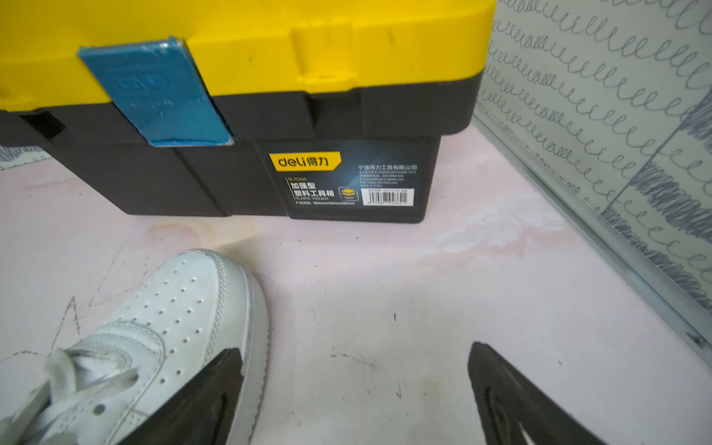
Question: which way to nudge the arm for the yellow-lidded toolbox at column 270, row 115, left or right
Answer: Left

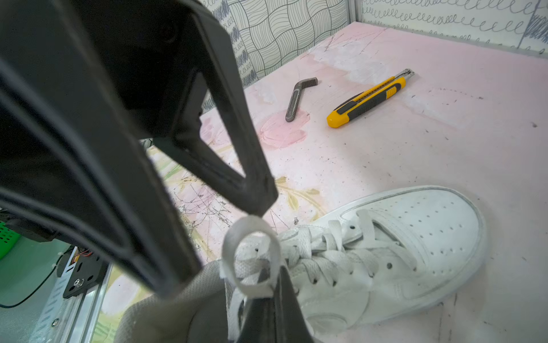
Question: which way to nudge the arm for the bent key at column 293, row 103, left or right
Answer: Right

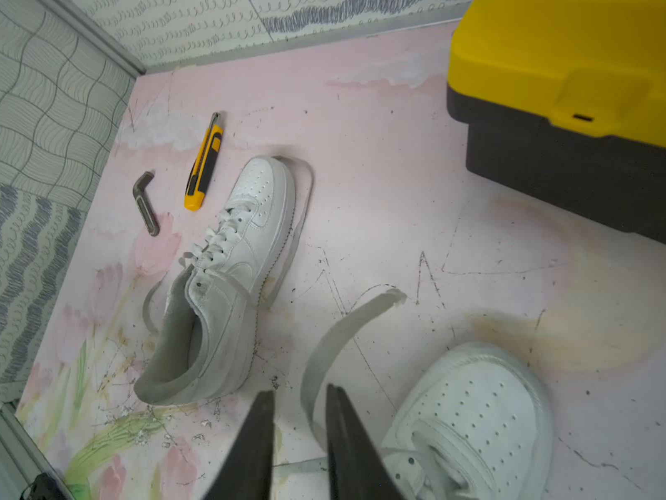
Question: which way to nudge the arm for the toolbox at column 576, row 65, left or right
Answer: Right

